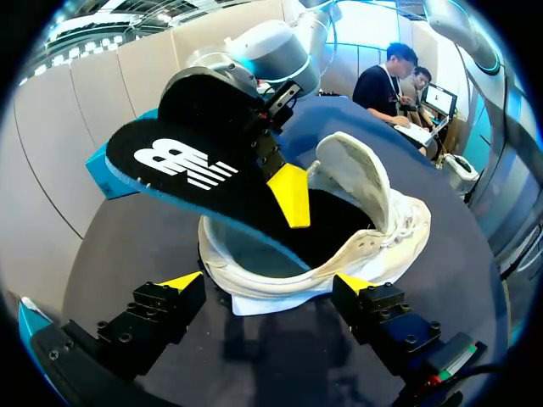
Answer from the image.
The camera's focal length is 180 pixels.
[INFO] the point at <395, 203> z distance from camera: 14 centimeters.
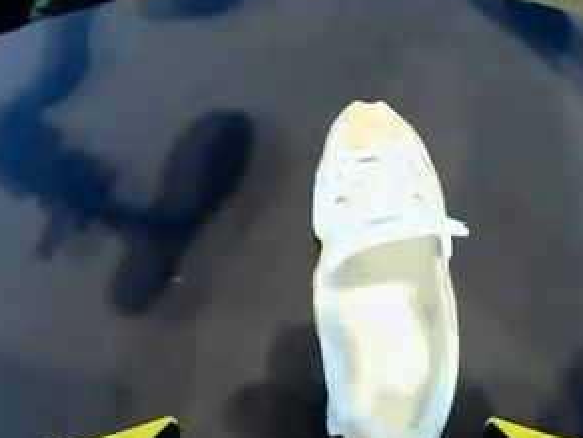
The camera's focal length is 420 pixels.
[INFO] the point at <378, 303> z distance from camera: 25 centimeters.
